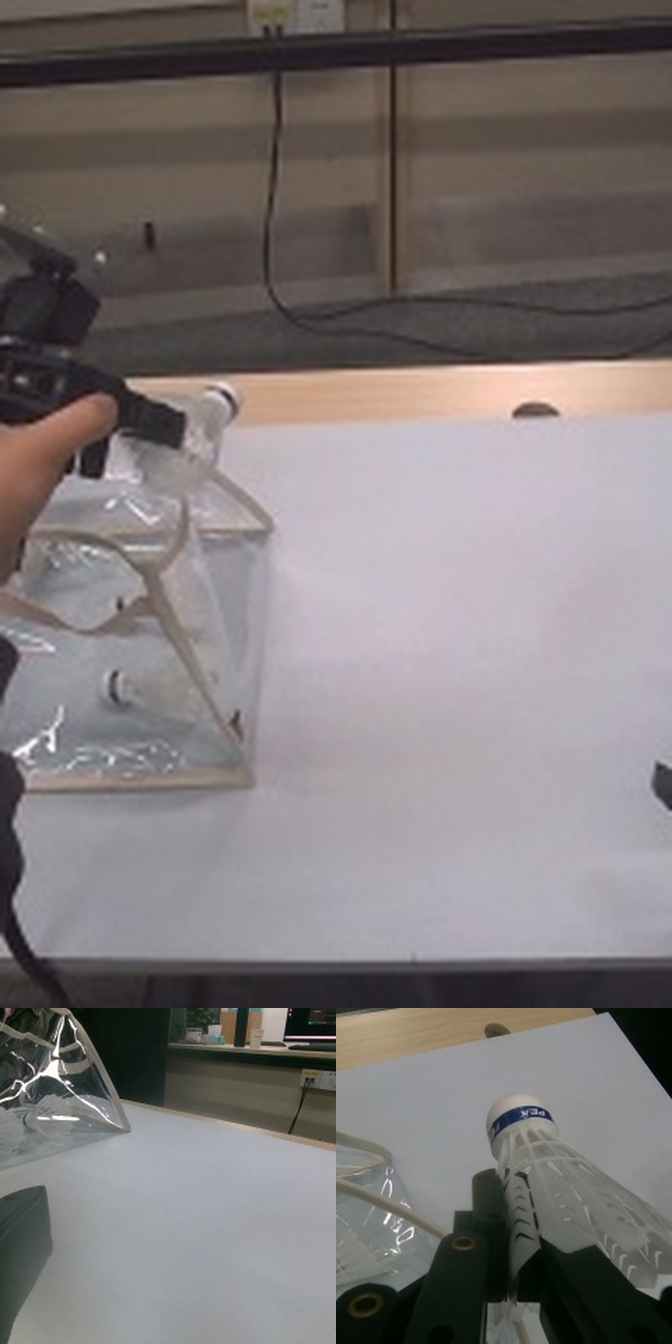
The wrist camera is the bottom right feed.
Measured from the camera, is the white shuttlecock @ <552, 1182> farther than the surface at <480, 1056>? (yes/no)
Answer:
no
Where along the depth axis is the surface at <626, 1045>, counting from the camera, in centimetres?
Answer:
59.3 cm
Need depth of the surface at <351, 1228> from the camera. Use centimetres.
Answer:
30.3 cm
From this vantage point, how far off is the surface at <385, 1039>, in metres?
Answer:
0.421 m
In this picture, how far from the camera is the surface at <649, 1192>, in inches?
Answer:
19.1 in
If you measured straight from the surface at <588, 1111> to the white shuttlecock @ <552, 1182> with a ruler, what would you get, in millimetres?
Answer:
435 mm
